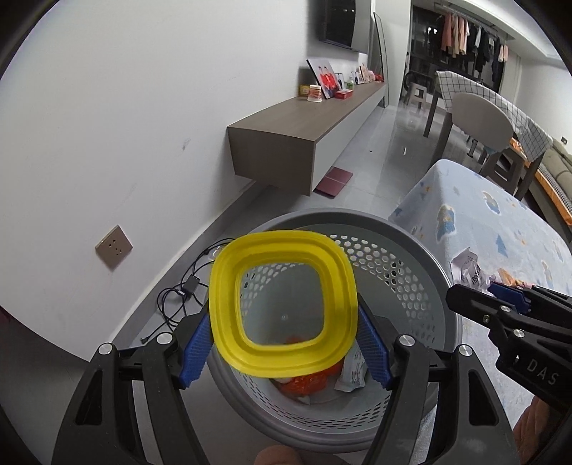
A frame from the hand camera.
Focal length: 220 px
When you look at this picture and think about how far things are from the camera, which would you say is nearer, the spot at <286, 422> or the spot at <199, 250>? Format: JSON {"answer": "spot at <286, 422>"}
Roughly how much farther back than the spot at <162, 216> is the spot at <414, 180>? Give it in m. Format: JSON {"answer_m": 0.610}
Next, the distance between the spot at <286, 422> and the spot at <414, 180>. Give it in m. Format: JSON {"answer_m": 1.418}
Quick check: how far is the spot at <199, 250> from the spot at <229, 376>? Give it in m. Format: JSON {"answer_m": 0.681}
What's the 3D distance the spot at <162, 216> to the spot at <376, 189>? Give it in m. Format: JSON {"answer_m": 0.996}
